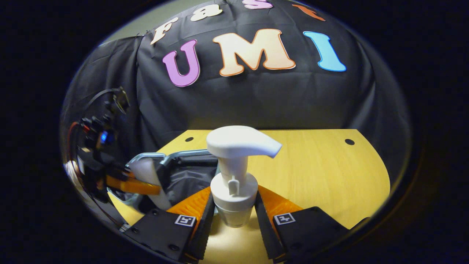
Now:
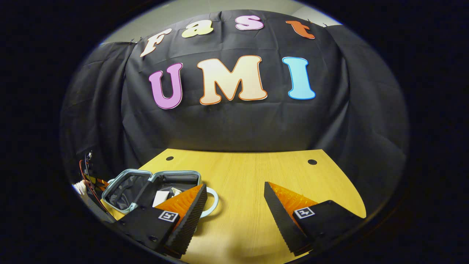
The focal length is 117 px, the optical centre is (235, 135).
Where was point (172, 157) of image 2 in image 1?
[192, 138]
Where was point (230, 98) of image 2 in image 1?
[254, 67]
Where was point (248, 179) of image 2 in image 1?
[280, 159]
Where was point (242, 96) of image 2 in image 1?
[267, 65]
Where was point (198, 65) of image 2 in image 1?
[214, 40]
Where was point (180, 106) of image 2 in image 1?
[199, 81]
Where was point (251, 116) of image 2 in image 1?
[280, 86]
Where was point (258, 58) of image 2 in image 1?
[278, 31]
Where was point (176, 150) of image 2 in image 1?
[197, 130]
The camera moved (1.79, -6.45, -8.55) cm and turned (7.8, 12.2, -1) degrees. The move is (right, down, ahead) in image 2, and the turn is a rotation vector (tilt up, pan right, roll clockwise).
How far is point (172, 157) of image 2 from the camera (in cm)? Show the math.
Same point in image 1: (192, 138)
Lens distortion: too large to triangulate
Depth by eye ≈ 67.7 cm
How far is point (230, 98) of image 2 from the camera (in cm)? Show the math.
Same point in image 1: (254, 67)
Lens distortion: too large to triangulate
Depth by eye ≈ 60.5 cm
